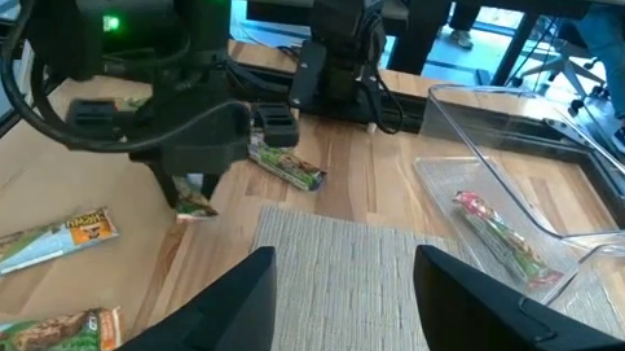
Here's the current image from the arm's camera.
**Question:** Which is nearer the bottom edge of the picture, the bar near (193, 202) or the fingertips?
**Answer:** The fingertips are nearer the bottom of the picture than the bar near (193, 202).

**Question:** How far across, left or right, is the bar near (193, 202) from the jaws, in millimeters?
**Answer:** From here, 115 mm left.

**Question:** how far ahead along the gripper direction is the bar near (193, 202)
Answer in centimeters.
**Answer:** Around 26.4 cm forward.

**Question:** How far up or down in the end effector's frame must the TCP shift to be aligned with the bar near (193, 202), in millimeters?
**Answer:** It's 91 mm down.

